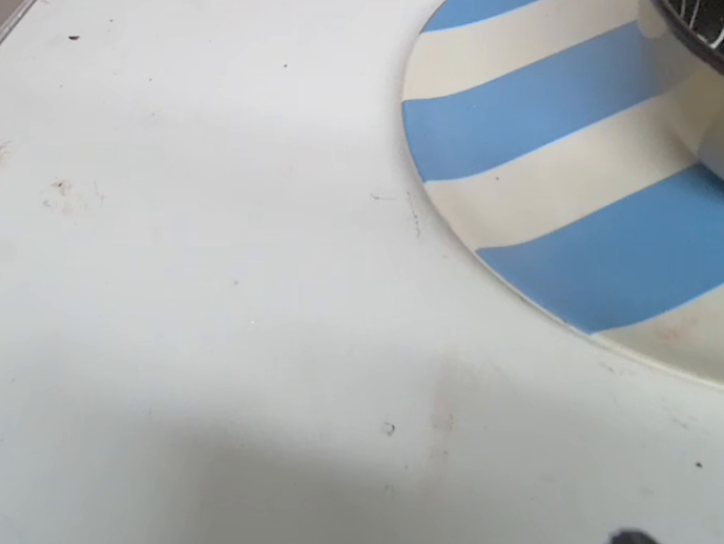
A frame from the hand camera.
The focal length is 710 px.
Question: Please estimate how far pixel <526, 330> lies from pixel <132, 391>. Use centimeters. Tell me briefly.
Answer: Straight-line distance, pixel <526, 330> to pixel <132, 391>: 11.2cm.

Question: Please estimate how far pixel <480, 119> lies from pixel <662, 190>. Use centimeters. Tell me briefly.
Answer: Straight-line distance, pixel <480, 119> to pixel <662, 190>: 5.9cm.

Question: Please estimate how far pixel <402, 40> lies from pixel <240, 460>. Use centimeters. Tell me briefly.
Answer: Straight-line distance, pixel <402, 40> to pixel <240, 460>: 17.1cm.

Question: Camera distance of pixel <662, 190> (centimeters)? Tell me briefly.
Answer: The camera is separated from pixel <662, 190> by 23.1cm.

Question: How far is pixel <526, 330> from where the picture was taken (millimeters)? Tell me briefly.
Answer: The depth of pixel <526, 330> is 211mm.

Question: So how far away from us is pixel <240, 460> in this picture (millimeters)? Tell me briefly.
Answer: Measured from the camera, pixel <240, 460> is 192mm away.

